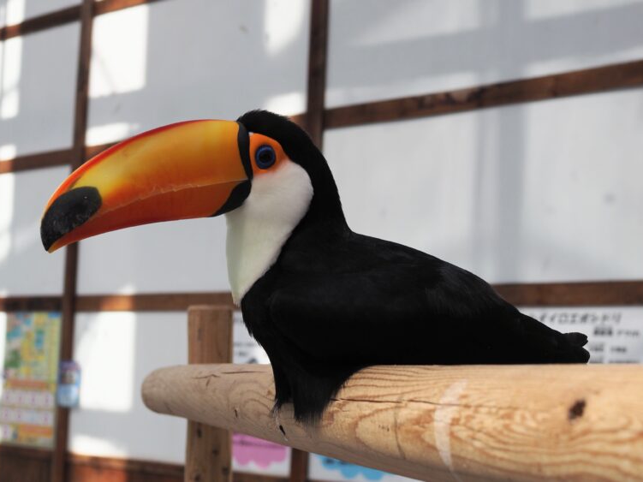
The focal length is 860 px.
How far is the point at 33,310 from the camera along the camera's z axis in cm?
498

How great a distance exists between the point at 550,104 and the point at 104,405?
282 centimetres

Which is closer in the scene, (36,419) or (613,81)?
(613,81)

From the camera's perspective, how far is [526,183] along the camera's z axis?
336 centimetres

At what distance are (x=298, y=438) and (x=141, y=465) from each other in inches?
131

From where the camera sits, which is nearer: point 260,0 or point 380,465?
point 380,465

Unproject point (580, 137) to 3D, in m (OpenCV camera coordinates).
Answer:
(0.97, -0.39, 3.25)

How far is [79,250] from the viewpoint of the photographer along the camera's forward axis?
480 cm

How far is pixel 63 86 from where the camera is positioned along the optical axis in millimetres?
4983

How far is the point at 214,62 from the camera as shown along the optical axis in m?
4.35

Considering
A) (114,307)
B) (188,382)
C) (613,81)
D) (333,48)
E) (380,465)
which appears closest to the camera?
(380,465)

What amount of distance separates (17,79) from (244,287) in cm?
443

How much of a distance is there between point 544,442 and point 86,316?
424 cm

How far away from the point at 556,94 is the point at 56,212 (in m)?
2.49

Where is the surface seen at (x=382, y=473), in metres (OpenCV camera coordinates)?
(0.25, 0.94, 3.51)

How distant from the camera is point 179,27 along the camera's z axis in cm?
451

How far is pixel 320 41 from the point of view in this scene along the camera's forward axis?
12.8 ft

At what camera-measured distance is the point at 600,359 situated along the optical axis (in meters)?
3.18

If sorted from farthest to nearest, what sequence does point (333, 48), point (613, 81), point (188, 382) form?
point (333, 48) → point (613, 81) → point (188, 382)

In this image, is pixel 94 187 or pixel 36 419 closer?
pixel 94 187

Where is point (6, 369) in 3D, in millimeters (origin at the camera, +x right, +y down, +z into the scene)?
(-1873, 763, 5116)

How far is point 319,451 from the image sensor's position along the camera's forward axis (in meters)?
1.33

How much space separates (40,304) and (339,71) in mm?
2292
